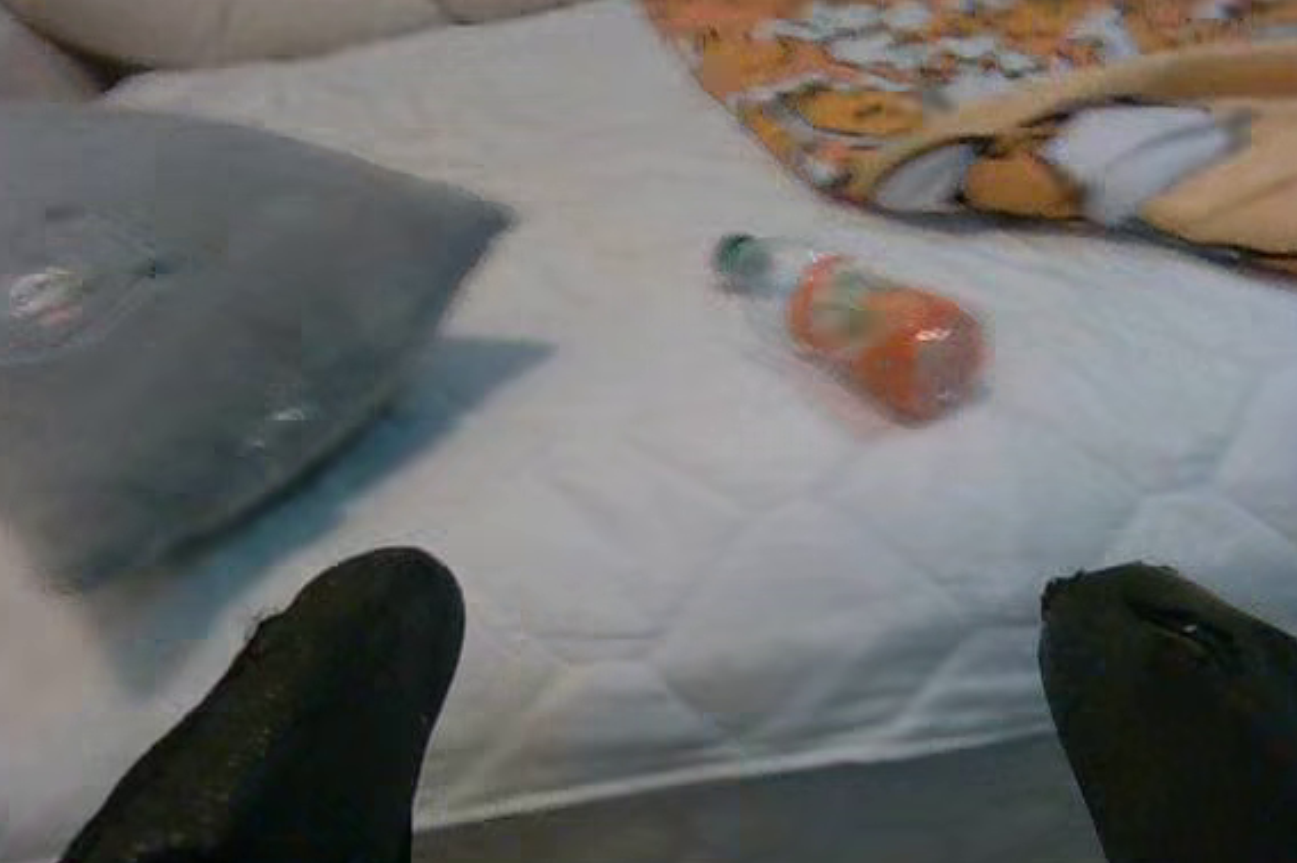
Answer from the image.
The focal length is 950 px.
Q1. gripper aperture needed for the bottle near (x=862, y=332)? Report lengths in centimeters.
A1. Looks like 5.7 cm.

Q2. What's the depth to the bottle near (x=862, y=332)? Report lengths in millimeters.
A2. Somewhere near 477 mm.

